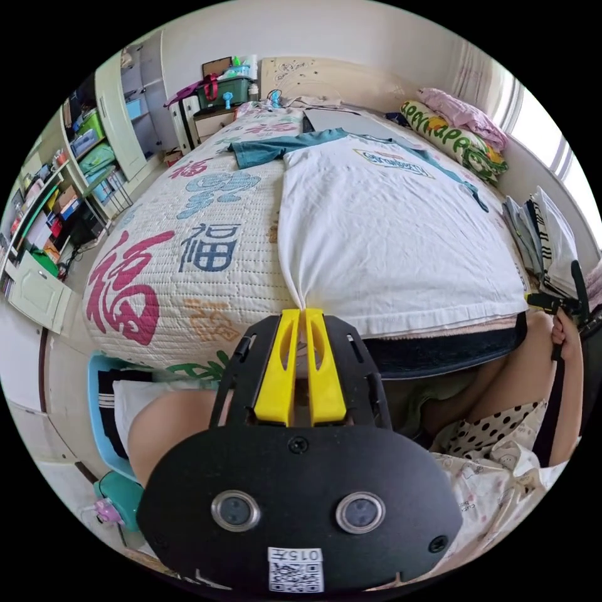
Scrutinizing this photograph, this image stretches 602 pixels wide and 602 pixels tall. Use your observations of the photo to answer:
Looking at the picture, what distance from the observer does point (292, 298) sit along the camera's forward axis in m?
0.275

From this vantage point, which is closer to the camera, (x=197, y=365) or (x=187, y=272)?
(x=187, y=272)

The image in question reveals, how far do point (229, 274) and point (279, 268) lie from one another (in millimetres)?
83

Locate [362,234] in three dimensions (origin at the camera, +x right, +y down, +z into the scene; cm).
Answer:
(11.2, -14.2, 31.2)

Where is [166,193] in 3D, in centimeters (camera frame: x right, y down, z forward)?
(-43.8, -36.4, 38.6)

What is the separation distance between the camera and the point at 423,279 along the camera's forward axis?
282 mm

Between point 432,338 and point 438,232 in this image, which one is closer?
point 432,338

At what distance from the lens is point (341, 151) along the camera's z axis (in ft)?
1.603

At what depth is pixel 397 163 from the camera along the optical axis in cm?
48.9

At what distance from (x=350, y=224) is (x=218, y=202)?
33.0 centimetres

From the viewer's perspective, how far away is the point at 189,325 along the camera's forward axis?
27.5 cm

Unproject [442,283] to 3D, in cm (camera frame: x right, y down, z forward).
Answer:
(27.3, -4.8, 28.3)

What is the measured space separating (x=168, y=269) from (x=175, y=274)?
0.024 meters

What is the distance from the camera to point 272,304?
272 millimetres

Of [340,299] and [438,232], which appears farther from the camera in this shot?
[438,232]

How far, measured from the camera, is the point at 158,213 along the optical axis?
1.112ft

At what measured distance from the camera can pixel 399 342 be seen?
0.842ft

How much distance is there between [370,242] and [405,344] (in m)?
0.193

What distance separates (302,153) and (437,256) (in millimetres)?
526

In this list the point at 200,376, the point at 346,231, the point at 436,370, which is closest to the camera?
the point at 436,370

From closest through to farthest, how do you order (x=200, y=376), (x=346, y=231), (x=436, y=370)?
(x=436, y=370)
(x=346, y=231)
(x=200, y=376)

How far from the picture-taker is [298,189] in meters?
0.373

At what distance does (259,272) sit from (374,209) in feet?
0.956
